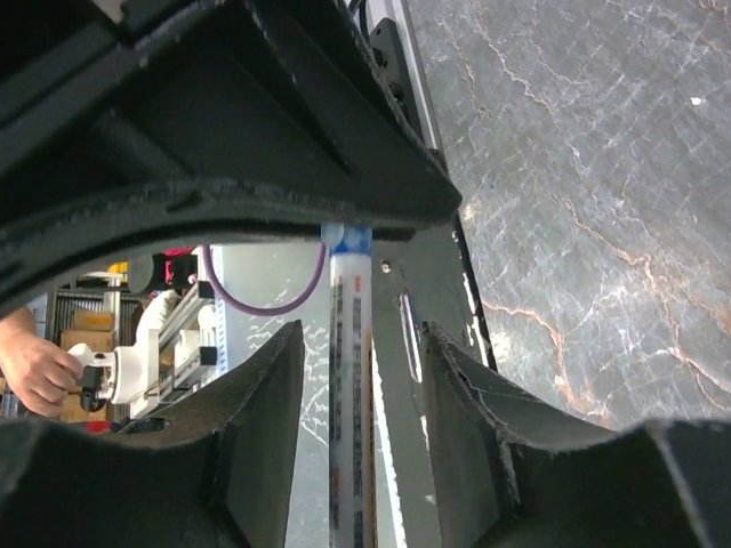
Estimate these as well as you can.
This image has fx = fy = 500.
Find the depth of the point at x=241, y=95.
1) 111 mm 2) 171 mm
1) 111 mm
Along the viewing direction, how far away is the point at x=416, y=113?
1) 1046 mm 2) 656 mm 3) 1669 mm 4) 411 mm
4) 411 mm
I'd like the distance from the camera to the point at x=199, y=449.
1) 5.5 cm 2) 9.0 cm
1) 5.5 cm
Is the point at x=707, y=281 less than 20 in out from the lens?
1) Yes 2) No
1) Yes
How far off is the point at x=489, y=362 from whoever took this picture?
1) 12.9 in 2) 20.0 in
1) 12.9 in
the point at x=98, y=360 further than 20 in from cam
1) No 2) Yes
2) Yes
